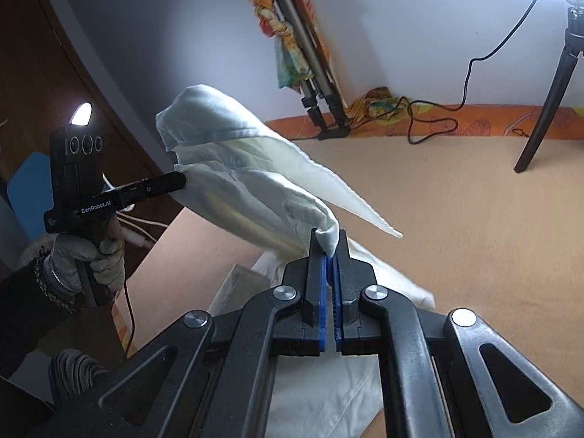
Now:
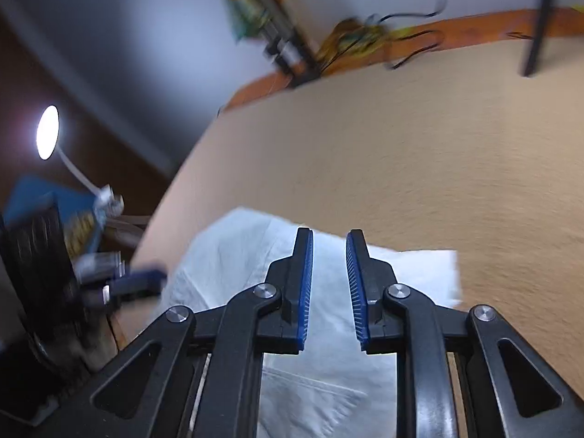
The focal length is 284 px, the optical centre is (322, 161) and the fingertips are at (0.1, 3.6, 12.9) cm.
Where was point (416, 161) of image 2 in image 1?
[418, 228]
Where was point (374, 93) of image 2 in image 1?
[392, 162]
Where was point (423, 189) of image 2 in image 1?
[417, 251]
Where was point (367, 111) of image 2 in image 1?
[385, 178]
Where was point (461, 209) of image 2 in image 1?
[445, 271]
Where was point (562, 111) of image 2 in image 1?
[540, 204]
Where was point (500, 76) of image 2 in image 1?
[498, 168]
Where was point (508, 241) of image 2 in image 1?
[476, 298]
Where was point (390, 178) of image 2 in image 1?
[395, 238]
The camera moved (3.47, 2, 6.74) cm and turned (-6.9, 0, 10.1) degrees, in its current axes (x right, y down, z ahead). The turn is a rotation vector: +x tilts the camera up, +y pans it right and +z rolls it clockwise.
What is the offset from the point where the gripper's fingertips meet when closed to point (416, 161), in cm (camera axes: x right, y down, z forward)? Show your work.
Same point in image 1: (418, 228)
Lens distortion: too large to triangulate
Depth by eye ≈ 24.0 cm
Right of the camera ≈ 8.2 cm
Down from the camera ≈ 0.0 cm
From the fingertips = (right, down, depth) − fingertips = (8.2, 0.0, 24.0) − (0.1, 3.6, 12.9) = (8.1, -3.6, 11.1) cm
Between the fingers? no
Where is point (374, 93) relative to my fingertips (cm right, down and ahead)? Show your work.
Same point in image 1: (392, 162)
Lens distortion: too large to triangulate
Depth by eye ≈ 33.4 cm
Right of the camera ≈ 6.3 cm
Down from the camera ≈ -8.3 cm
From the fingertips = (right, down, depth) − fingertips = (6.3, -8.3, 33.4) − (0.1, 3.6, 12.9) = (6.2, -11.9, 20.5) cm
Between the fingers? no
